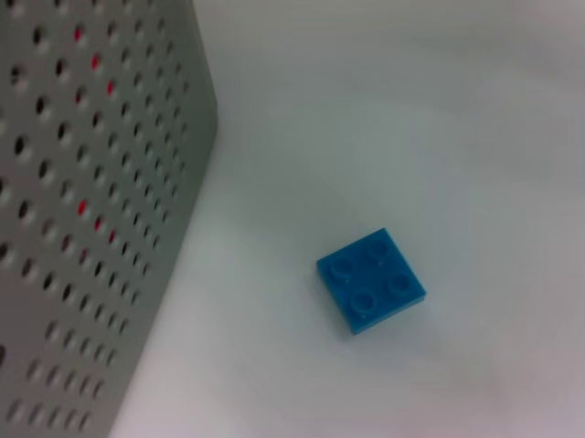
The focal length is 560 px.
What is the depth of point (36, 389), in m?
0.145
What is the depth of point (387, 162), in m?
0.248
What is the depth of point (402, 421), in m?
0.207
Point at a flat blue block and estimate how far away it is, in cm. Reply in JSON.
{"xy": [372, 280], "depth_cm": 21.8}
